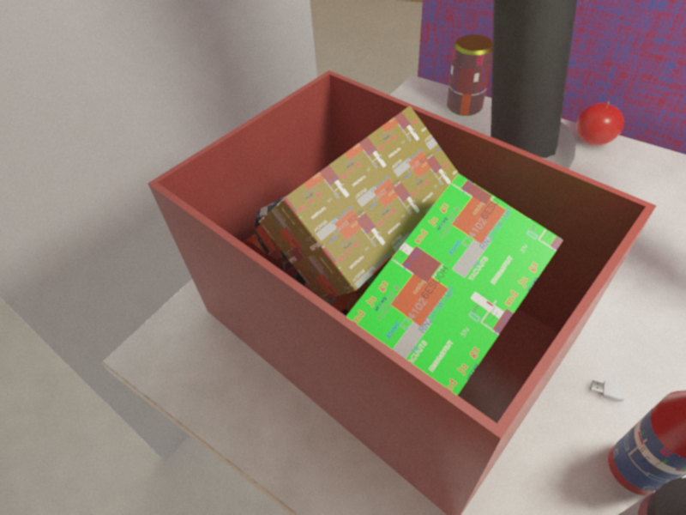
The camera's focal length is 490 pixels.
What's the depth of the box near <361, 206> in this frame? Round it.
Approximately 42 cm.
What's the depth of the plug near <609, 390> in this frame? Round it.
Approximately 53 cm.
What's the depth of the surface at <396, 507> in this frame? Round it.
Approximately 48 cm.
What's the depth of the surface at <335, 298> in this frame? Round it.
Approximately 48 cm.
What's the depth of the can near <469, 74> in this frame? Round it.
Approximately 82 cm.
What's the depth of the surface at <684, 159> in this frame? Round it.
Approximately 78 cm.
